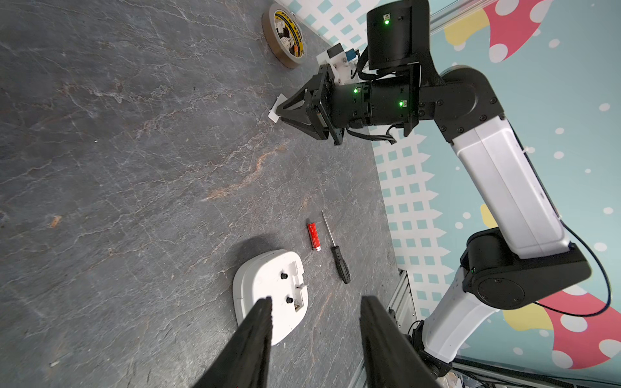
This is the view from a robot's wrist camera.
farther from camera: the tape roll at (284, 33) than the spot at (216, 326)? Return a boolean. true
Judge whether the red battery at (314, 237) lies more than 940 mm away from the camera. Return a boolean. false
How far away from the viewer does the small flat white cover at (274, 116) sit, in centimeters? It's roughly 36.5 cm from the lens.
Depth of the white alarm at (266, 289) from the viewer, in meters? Around 0.248 m.
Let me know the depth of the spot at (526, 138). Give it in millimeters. Maybe 580 mm.
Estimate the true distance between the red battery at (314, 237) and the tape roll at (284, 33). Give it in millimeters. They're about 364 mm apart.
